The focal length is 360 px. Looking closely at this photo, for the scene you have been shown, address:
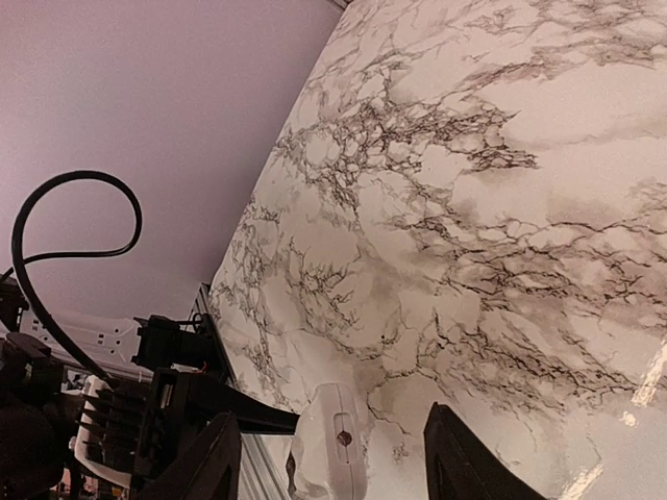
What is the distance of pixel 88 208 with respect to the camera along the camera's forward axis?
0.618 meters

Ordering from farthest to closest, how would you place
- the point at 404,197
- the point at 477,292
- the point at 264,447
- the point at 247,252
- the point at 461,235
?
the point at 247,252, the point at 264,447, the point at 404,197, the point at 461,235, the point at 477,292

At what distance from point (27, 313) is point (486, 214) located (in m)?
0.556

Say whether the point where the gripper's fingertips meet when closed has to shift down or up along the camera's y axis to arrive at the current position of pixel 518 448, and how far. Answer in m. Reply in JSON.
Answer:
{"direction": "down", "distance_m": 0.070}

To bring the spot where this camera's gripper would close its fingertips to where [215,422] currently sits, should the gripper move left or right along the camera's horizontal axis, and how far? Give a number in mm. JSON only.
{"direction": "left", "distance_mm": 31}

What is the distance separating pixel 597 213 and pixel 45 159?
2.700 ft

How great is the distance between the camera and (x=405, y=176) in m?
0.340

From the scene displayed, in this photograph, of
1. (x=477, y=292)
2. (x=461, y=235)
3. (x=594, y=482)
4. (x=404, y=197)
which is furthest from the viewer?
(x=404, y=197)

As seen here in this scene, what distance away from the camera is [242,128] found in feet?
2.329

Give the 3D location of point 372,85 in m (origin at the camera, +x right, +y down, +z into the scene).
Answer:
(0.064, -0.218, 0.450)

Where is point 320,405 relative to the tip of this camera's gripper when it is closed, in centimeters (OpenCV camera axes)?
(-0.4, 2.0, 5.7)

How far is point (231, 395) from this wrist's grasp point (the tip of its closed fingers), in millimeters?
109

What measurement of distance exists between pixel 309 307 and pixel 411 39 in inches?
14.46

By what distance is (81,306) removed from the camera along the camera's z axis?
2.167 ft

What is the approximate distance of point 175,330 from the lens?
55.8 cm

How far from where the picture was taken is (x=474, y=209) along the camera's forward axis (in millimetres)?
261

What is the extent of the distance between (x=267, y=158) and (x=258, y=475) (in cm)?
60.2

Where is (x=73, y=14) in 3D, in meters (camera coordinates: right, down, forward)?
(-0.491, -0.456, 0.476)

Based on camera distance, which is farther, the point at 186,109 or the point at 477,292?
the point at 186,109

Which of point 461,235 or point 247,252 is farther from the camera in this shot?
point 247,252

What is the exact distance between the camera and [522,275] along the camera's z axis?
0.212 meters

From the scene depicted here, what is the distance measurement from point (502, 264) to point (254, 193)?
0.535 m

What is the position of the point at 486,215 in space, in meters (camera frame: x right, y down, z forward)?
(0.121, -0.024, 0.250)

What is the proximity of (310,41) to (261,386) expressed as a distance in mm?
700

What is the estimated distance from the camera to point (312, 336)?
38.2 centimetres

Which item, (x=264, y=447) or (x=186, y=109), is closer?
(x=264, y=447)

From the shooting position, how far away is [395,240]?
0.325 m
